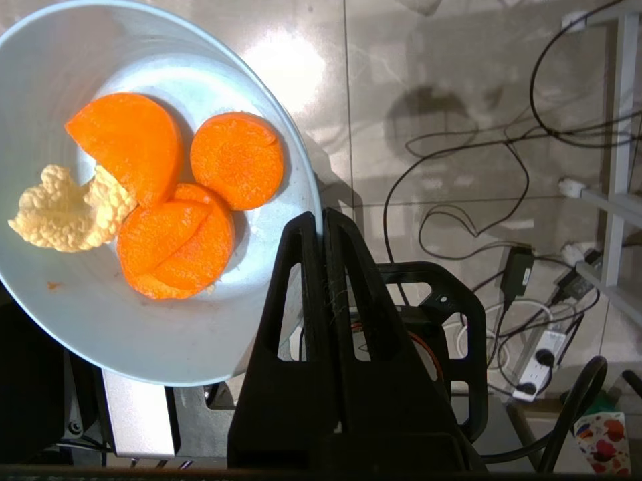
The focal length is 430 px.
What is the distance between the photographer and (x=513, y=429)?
108.8 cm

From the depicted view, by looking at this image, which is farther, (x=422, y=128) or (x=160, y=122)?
(x=422, y=128)

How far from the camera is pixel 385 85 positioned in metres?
0.962

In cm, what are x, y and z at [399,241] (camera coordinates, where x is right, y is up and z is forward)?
(19.1, -0.2, 108.0)

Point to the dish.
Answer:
[56,101]

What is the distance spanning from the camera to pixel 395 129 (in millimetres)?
991

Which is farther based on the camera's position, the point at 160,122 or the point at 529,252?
the point at 529,252

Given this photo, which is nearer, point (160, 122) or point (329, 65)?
point (160, 122)

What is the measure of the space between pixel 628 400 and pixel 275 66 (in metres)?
1.247

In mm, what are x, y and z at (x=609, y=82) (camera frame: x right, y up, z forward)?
(592, 326, 933)

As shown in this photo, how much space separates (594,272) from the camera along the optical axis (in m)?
0.971

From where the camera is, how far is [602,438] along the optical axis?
3.733ft

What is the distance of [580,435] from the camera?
1.142 meters

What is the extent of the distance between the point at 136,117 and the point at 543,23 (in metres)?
1.002

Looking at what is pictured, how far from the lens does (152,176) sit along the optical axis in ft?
0.458

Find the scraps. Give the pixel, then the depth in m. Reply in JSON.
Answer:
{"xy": [156, 194], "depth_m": 0.141}

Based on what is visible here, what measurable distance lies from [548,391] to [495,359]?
0.186 metres

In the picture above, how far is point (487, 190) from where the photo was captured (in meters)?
1.025

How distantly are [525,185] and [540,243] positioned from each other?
0.151 metres
